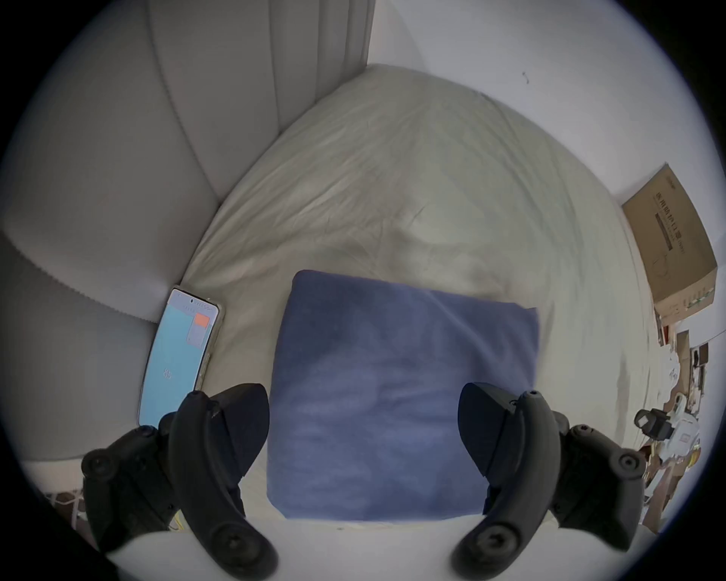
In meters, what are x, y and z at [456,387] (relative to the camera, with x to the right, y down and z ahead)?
(0.084, 0.086, 0.169)

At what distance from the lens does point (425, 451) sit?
0.490 feet

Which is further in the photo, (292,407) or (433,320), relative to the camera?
(433,320)

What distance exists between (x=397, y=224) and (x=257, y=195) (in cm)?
16.7

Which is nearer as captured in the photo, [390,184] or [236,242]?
[236,242]

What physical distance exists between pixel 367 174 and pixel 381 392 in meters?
0.240

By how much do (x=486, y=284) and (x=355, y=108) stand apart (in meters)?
0.379

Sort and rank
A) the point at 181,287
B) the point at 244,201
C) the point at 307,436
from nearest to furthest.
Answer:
the point at 307,436 → the point at 181,287 → the point at 244,201

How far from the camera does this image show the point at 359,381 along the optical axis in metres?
0.161

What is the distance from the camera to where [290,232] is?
204mm

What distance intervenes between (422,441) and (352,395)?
77 millimetres

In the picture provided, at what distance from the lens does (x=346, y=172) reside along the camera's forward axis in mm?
240

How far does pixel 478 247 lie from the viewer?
22.4 cm

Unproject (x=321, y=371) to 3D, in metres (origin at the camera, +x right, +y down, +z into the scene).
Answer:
(-0.032, 0.062, 0.157)

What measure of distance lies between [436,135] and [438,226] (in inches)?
8.51

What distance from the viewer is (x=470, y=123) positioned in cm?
34.4

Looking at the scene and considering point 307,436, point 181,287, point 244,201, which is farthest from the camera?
point 244,201

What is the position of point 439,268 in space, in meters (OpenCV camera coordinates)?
(0.077, -0.023, 0.208)

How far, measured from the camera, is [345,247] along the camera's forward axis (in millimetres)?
204

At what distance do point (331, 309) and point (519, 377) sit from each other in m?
0.204

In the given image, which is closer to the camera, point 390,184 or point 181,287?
point 181,287

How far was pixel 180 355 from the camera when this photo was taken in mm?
141

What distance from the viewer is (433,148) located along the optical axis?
0.279m
